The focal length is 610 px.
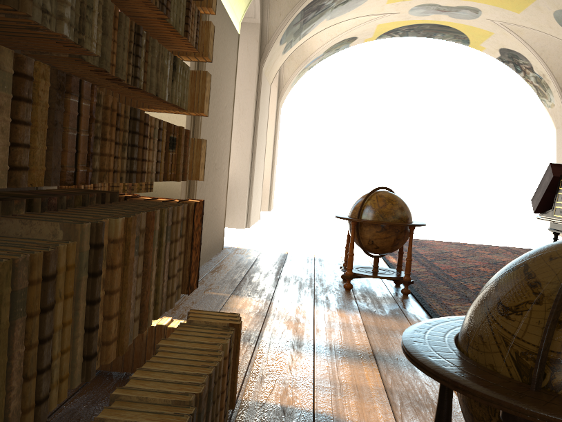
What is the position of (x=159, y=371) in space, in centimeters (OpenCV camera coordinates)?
(-55, 73, 277)

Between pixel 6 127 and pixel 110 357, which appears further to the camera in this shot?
pixel 110 357

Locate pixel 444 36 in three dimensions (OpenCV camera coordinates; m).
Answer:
(6.50, -6.92, 24.26)

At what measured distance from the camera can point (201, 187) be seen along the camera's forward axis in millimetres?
8779

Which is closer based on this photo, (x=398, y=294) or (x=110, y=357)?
(x=110, y=357)

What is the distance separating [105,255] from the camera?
2.34 metres

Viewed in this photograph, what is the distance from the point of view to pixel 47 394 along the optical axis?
1846 millimetres

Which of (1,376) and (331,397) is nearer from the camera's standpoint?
(1,376)

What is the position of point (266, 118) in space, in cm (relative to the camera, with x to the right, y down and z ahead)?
(-45, -279, 1850)

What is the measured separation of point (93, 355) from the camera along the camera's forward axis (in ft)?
7.29

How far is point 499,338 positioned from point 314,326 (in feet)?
14.7

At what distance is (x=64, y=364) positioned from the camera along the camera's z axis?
201cm

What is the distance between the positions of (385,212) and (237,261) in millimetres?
2974

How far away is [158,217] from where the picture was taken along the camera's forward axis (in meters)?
3.00

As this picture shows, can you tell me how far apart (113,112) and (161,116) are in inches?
226

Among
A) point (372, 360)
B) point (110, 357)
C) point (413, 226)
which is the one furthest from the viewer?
point (413, 226)

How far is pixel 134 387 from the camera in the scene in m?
2.54

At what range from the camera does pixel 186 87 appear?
3.59 metres

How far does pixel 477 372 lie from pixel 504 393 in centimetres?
16

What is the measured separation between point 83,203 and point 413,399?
8.65 feet

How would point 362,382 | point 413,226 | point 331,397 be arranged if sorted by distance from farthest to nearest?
point 413,226
point 362,382
point 331,397

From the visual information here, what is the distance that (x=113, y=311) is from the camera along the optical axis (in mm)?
2421

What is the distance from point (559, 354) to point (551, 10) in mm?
19183
